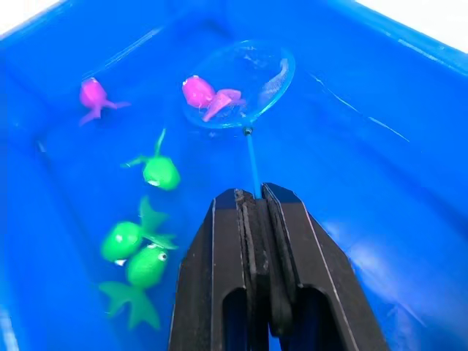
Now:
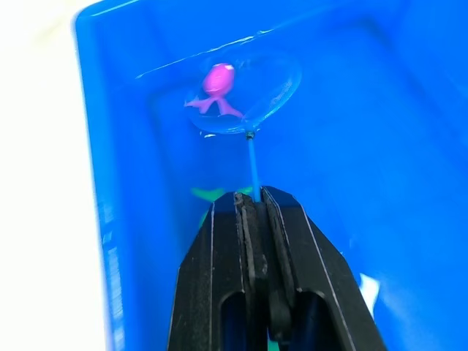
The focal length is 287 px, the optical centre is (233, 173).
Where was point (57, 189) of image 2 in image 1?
out of view
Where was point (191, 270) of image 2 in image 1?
on the gripper
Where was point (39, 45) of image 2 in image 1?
out of view
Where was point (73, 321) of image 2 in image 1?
out of view
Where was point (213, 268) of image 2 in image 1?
on the gripper
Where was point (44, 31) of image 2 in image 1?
out of view
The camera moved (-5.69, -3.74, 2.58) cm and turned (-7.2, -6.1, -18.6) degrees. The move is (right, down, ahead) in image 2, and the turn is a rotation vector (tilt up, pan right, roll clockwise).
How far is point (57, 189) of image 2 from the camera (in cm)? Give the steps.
Same point in image 1: out of view, so can't triangulate
Depth by eye ≈ 19.3 cm
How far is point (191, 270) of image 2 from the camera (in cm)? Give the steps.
Same point in image 1: it moves with the camera, so can't triangulate
Depth by eye ≈ 6.1 cm
